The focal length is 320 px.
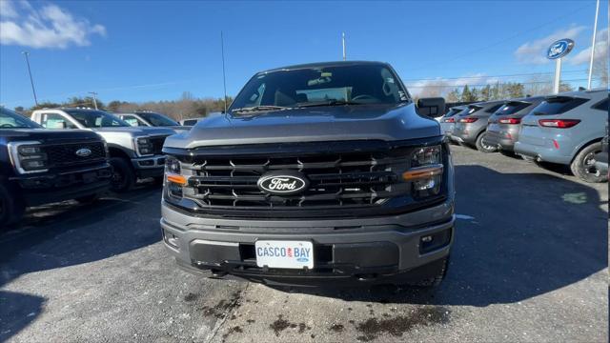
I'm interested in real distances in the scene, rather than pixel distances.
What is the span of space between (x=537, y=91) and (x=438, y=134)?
63.4 meters

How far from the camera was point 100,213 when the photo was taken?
17.2ft

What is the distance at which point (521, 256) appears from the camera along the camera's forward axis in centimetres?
307

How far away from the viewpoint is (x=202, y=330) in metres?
2.24

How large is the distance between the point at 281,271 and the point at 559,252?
2.90 meters

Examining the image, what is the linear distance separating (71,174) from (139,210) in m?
1.09

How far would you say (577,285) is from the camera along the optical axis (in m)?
2.57

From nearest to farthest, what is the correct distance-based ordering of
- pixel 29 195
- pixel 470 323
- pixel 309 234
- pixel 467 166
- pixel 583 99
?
pixel 309 234 → pixel 470 323 → pixel 29 195 → pixel 583 99 → pixel 467 166

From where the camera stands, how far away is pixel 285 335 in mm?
2133

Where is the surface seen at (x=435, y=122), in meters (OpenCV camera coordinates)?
(0.91, -0.34, 2.24)

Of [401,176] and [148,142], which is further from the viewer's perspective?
[148,142]

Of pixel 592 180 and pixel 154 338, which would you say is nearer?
pixel 154 338

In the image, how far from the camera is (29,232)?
4.48 metres

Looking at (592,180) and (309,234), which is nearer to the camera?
(309,234)

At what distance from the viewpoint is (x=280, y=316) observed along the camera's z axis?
233 centimetres

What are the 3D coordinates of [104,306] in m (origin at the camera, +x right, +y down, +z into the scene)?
(-1.64, 1.10, 2.60)

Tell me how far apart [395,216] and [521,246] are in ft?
7.59

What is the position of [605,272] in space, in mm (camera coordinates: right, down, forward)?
(2602, 870, 2764)

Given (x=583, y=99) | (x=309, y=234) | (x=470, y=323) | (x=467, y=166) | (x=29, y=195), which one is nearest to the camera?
(x=309, y=234)

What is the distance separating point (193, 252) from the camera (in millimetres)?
2043

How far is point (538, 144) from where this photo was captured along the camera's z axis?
6.11 m

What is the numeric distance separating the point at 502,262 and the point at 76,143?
5.91 metres

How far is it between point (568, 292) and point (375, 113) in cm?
207
